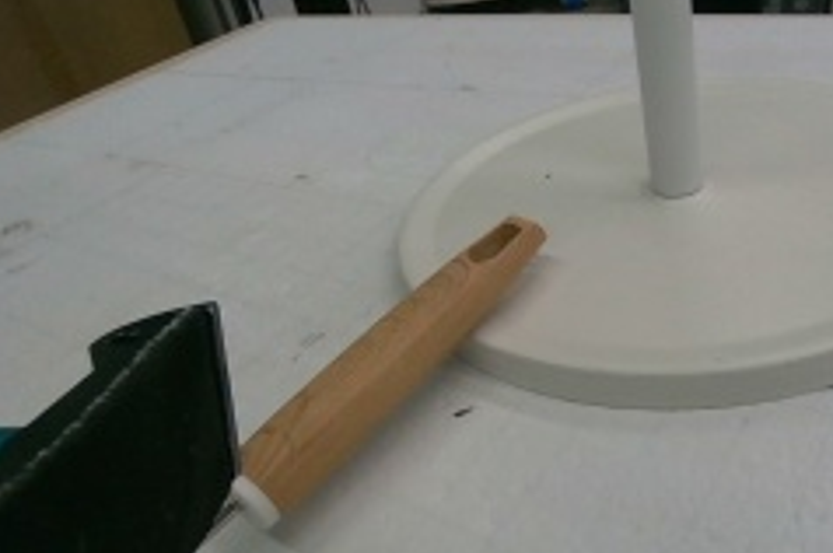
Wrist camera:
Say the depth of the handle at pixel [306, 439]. 18.2 centimetres.
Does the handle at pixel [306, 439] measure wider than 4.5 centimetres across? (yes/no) No.
